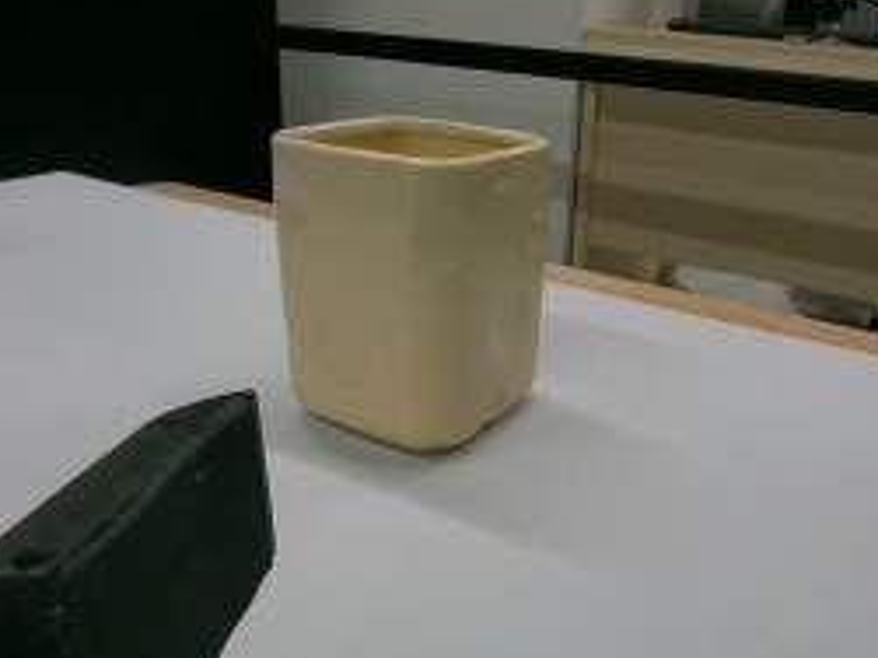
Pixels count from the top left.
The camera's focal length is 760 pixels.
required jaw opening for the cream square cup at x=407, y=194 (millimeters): 96
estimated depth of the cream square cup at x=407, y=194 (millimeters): 235
